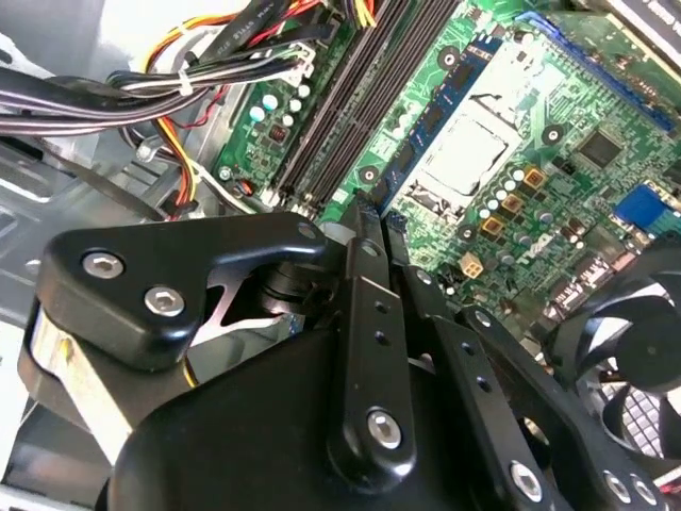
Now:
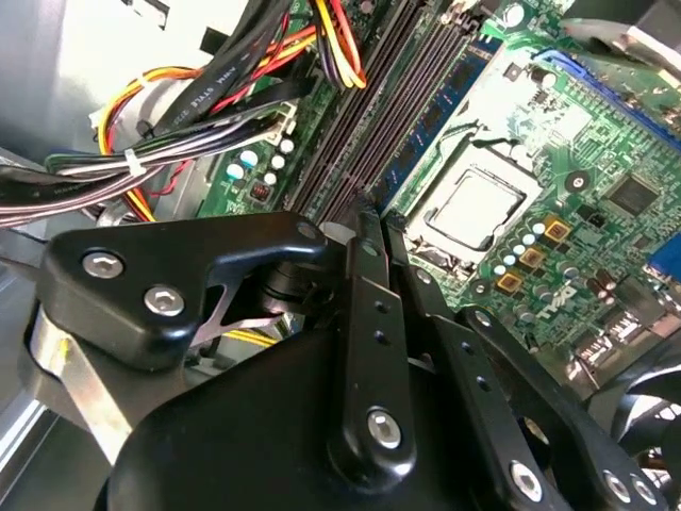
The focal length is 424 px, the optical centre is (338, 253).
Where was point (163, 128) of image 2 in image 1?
[208, 57]
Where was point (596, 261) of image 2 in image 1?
[568, 210]
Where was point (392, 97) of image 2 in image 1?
[395, 51]
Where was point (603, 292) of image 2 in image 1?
[575, 237]
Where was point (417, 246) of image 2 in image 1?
[413, 190]
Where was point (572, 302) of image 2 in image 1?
[548, 249]
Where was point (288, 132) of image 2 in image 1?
[307, 76]
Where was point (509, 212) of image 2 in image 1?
[493, 159]
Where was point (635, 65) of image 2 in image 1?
[591, 14]
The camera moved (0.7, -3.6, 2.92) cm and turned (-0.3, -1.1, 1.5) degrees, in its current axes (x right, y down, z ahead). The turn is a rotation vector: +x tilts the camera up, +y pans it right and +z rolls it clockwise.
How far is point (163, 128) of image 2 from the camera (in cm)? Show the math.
Same point in image 1: (208, 57)
Lens distortion: small
With the camera's turn undone = (208, 57) rotated by (0.3, 1.1, -1.5) degrees = (211, 59)
Disparity in y = 59 - 128 = -69 px
Pixels from centre = 59 - 253 = -194 px
Depth = (focal length · move down - pixels from centre · move ahead) / disparity = (424 · (-3.6) - (-194) · 2.92) / (-69) = (-1526.4 - (-566.48)) / (-69) = -959.92 / (-69) = 13.9 cm
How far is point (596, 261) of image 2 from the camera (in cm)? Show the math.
Same point in image 1: (568, 210)
Lens distortion: small
With the camera's turn undone = (568, 210) rotated by (0.3, 1.1, -1.5) degrees = (578, 201)
Disparity in y = 201 - 261 = -60 px
Pixels from centre = 201 - 253 = -52 px
Depth = (focal length · move down - pixels from centre · move ahead) / disparity = (424 · (-3.6) - (-52) · 2.92) / (-60) = (-1526.4 - (-151.84)) / (-60) = -1374.56 / (-60) = 22.9 cm
